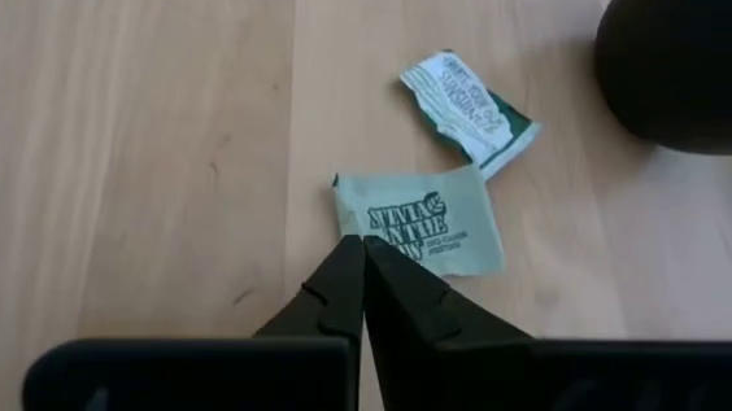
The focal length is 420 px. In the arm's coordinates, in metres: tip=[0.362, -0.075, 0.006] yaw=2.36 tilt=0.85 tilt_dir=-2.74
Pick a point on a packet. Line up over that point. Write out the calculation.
Packet: at (476, 121)
Spot straight below the gripper: (333, 260)
Error right in the picture ≈ 0.056 m
Error up in the picture ≈ 0.056 m
Picture right, in the arm's axes = (cos(yaw), sin(yaw)) = (cos(2.36), sin(2.36)) = (-0.710, 0.704)
Picture up, in the arm's axes = (-sin(yaw), cos(yaw)) = (-0.704, -0.710)
Move = error right × picture right + error up × picture up = 0.056 × (-0.710, 0.704) + 0.056 × (-0.704, -0.710) = (-0.079, 0.000) m
New position = tip + move = (0.362, -0.075) + (-0.079, 0.000) = (0.283, -0.075) m
Length of the move = √((-0.079)² + 0.000²) = 0.079 m
Lined up before moving (within 0.02 m)? 0.079 ≥ 0.02, so no
